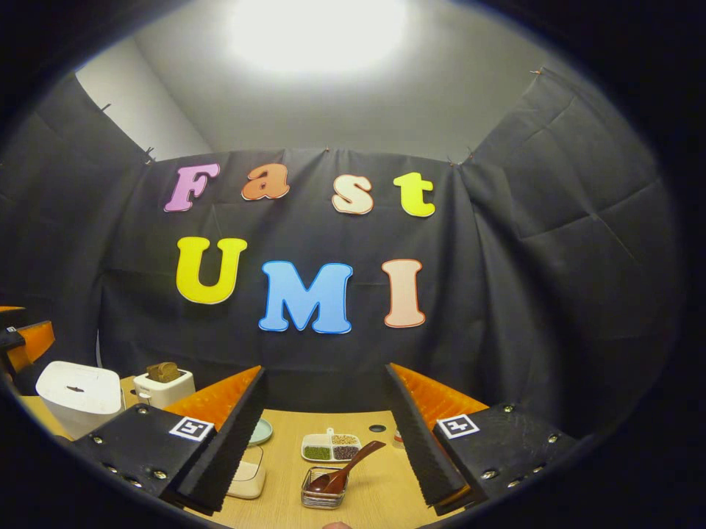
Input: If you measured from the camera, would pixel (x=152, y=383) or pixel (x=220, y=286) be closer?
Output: pixel (x=152, y=383)
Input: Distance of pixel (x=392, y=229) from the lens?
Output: 999 millimetres
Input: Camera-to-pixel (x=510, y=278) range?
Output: 766 millimetres
